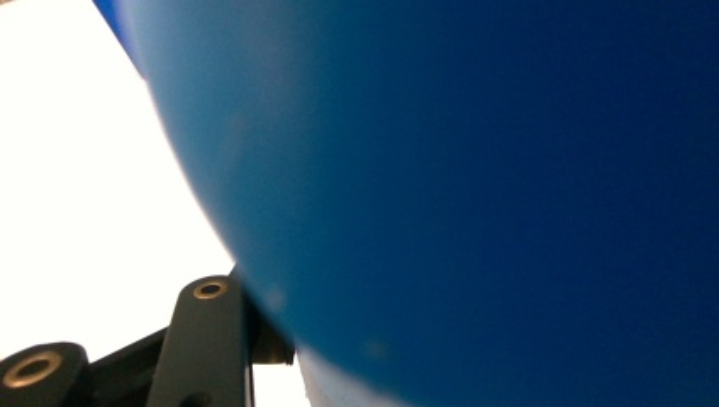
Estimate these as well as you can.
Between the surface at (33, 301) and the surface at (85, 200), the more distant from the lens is the surface at (85, 200).
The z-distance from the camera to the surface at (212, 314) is 73 mm.
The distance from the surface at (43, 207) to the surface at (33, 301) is 76 mm.
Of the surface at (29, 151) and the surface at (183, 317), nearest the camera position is the surface at (183, 317).
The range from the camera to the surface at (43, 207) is 270 mm.
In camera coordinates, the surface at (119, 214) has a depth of 265 mm.
